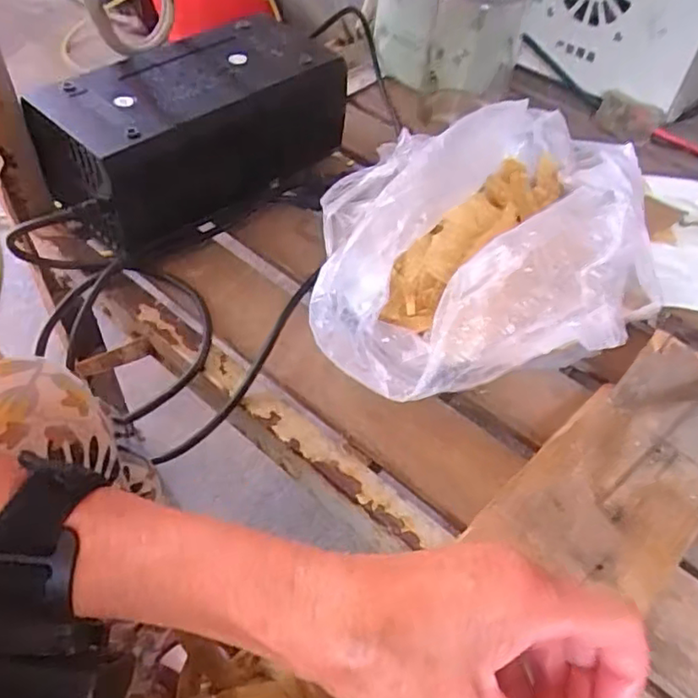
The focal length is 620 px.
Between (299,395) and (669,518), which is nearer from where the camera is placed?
(669,518)

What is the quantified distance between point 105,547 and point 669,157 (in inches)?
22.13

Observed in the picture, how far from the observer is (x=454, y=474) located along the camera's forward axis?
0.353m

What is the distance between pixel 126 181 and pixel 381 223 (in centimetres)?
17.0

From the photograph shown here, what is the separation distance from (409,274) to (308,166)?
170 mm

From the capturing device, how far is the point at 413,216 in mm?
386

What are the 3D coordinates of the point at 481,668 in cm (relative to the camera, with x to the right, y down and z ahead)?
(4.2, 10.2, 19.9)

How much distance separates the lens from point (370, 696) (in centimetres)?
19.1

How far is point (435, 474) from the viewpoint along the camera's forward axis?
0.351 metres

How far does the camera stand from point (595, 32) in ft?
1.849

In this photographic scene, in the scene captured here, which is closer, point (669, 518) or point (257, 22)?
point (669, 518)

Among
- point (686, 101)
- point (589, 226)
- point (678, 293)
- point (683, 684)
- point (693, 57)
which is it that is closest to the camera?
point (683, 684)

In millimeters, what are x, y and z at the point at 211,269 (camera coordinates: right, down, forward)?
(-98, -56, 446)

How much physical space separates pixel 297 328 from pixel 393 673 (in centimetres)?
26.6

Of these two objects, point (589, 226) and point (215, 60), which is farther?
point (215, 60)

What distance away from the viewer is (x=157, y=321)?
1.351 feet

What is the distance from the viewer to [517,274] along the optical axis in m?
0.353

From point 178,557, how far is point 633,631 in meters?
0.154

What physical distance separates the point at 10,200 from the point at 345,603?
0.404m

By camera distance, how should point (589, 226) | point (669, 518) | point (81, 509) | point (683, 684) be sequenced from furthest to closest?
point (589, 226) → point (669, 518) → point (683, 684) → point (81, 509)

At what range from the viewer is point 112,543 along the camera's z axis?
202mm

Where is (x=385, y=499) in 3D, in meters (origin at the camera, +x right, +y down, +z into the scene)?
(0.020, 0.082, 0.338)

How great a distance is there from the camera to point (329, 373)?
38.8 cm
